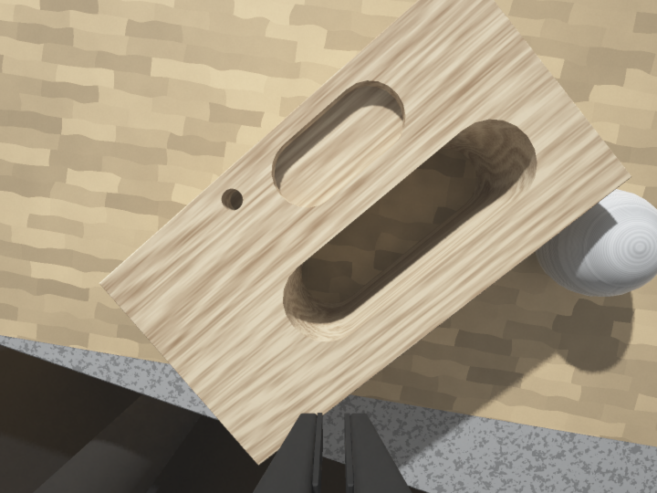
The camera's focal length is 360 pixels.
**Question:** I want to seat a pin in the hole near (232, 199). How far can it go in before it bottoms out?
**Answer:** 12 mm

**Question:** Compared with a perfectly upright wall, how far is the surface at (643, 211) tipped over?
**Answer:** 52 degrees

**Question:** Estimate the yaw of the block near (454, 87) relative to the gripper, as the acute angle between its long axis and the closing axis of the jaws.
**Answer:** 39 degrees

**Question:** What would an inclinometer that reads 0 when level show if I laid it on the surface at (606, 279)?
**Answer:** 40 degrees

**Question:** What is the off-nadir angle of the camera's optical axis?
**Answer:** 6 degrees

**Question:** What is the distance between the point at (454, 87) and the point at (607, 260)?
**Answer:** 107 mm

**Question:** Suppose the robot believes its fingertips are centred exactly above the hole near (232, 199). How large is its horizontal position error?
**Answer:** 101 mm

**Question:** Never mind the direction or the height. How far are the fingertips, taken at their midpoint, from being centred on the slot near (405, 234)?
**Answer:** 81 mm

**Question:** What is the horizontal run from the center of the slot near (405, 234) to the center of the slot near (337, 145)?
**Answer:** 48 mm

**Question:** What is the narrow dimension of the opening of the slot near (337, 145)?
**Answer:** 30 mm

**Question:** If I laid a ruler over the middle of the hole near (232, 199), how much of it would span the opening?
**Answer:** 9 mm

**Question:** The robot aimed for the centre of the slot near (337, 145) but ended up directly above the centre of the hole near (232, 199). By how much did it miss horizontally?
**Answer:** 51 mm

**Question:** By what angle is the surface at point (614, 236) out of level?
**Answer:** 23 degrees

